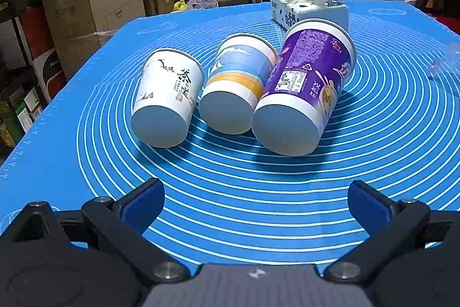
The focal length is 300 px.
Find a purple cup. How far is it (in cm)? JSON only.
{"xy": [304, 88], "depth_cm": 21.7}
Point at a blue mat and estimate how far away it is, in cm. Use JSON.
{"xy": [398, 170], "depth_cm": 21.3}
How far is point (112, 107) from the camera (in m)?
0.323
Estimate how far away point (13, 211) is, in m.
0.189
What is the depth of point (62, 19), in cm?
86.8
